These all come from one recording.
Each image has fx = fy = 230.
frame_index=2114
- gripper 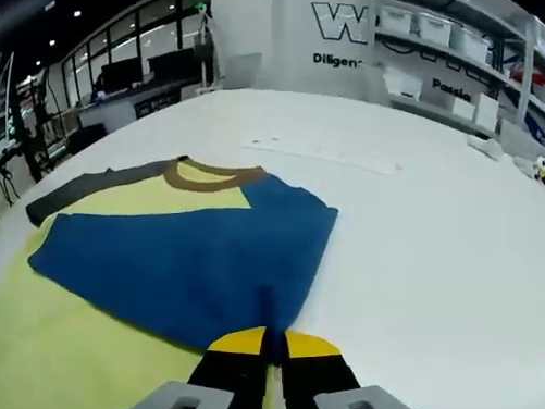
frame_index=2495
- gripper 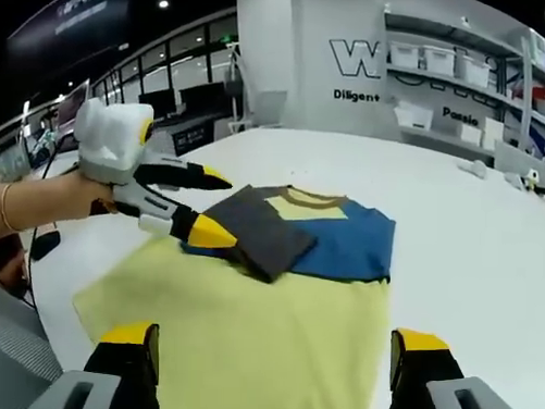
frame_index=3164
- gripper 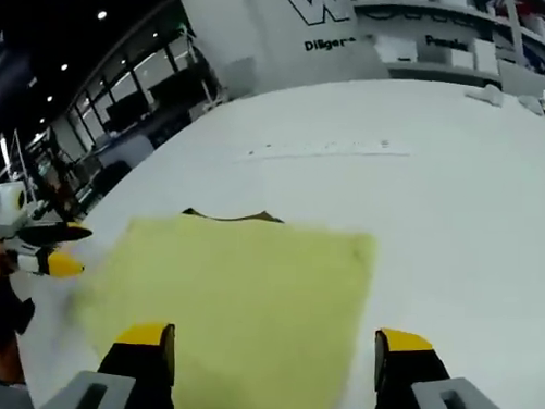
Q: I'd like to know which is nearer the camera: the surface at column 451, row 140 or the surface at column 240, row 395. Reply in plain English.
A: The nearer to the camera, of the surface at column 451, row 140 and the surface at column 240, row 395, is the surface at column 240, row 395.
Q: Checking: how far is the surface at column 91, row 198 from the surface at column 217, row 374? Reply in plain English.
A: The vector from the surface at column 91, row 198 to the surface at column 217, row 374 has a length of 424.1 cm.
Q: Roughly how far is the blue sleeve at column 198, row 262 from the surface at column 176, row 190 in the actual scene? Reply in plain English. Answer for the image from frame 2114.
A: The distance of the blue sleeve at column 198, row 262 from the surface at column 176, row 190 is about 12.7 cm.
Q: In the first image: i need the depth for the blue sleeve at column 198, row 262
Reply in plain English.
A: The blue sleeve at column 198, row 262 appears at a camera distance of 15.0 cm.
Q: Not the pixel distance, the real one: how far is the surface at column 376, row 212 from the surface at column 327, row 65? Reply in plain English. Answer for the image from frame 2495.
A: The distance separating the surface at column 376, row 212 and the surface at column 327, row 65 is roughly 252.7 cm.
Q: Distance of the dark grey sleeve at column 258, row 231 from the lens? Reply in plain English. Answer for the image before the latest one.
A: In camera coordinates, the dark grey sleeve at column 258, row 231 has a depth of 34.0 cm.
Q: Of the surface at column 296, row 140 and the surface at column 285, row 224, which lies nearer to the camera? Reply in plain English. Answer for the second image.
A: Looking at the surface at column 296, row 140 and the surface at column 285, row 224, what sits nearer the lens is the surface at column 285, row 224.
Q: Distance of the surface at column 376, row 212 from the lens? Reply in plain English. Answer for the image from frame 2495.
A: The range from the camera to the surface at column 376, row 212 is 37.3 cm.
